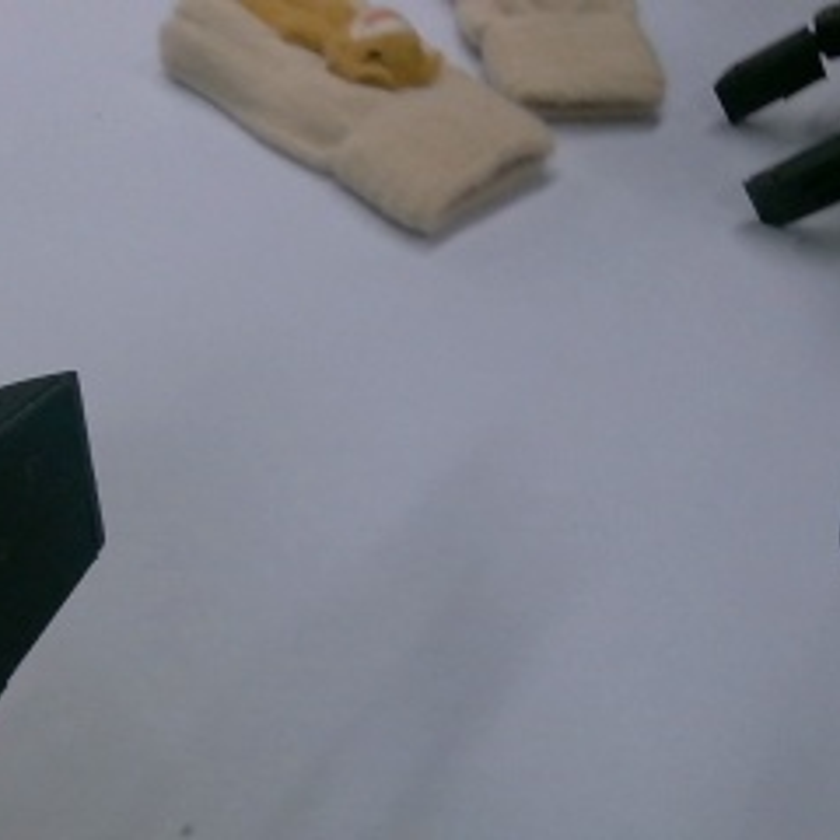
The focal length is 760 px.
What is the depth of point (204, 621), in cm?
18.7
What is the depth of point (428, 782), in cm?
16.8
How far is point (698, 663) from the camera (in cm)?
18.9
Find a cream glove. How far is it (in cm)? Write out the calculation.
Pixel: (568, 61)
Edges: (484, 59), (656, 59)
Span in the image = 656 - 484 = 172 px
True span ≈ 7.7 cm
Distance = focal length × true span / span in the image = 760 × 7.7 / 172 = 34.0 cm
